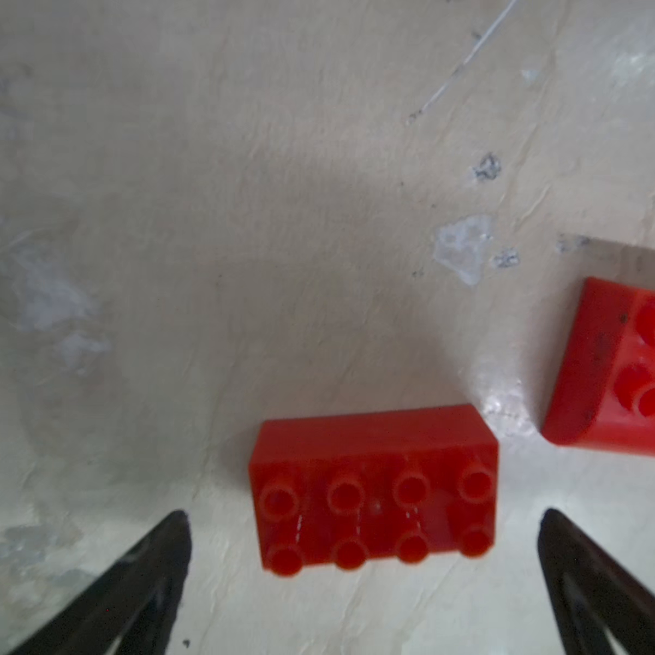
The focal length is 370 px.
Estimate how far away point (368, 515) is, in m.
0.094
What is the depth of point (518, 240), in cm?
10.0
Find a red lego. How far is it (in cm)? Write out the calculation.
Pixel: (367, 485)
Edges: (254, 500), (495, 481)
Size in the image = sqrt((495 - 254)**2 + (500 - 481)**2) = 242 px
Actual size ~ 5.8 cm
Distance = focal length * actual size / size in the image = 370 * 5.8 / 242 = 8.9 cm
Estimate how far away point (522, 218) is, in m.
0.098
